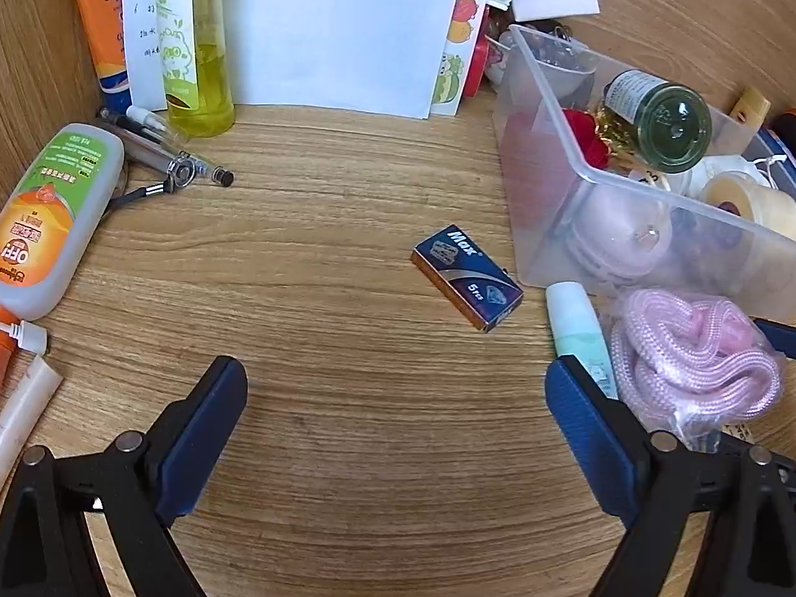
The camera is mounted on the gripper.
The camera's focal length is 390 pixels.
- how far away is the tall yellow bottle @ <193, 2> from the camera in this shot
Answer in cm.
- Close to 15 centimeters.
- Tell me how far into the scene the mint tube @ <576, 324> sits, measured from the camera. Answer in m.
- Approximately 0.15 meters.
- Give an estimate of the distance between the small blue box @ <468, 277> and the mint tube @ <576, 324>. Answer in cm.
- The distance is about 5 centimeters.
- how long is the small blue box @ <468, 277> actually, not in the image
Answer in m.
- I'd guess 0.05 meters.
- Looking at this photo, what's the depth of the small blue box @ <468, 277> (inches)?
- It's roughly 7 inches from the lens.
